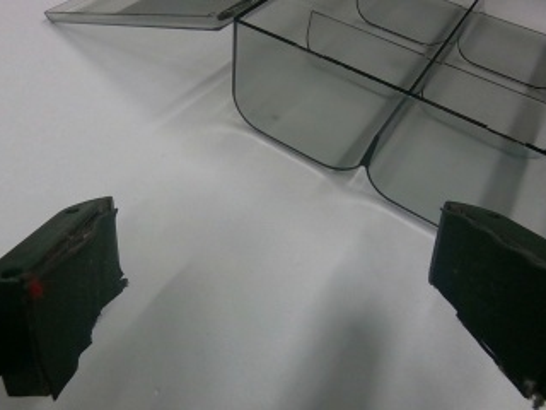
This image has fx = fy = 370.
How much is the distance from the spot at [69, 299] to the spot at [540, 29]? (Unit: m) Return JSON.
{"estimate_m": 0.294}
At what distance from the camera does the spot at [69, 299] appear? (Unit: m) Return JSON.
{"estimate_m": 0.066}
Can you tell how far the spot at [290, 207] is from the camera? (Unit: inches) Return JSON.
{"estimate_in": 5.4}
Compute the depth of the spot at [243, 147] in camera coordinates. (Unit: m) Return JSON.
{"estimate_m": 0.153}
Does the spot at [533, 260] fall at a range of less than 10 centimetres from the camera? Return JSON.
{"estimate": true}
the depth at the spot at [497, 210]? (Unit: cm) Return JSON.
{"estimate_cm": 12.1}
